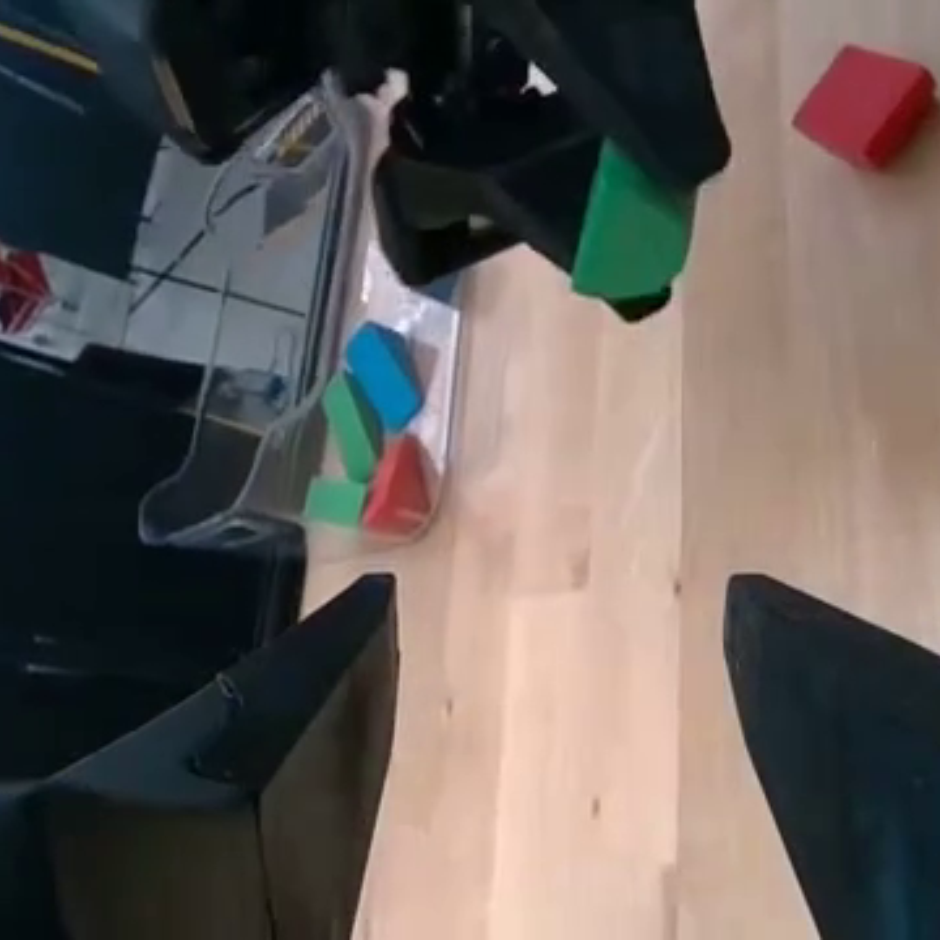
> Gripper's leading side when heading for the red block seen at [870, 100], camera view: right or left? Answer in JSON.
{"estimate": "right"}
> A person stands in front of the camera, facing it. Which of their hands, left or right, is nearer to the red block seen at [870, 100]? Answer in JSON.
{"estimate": "left"}
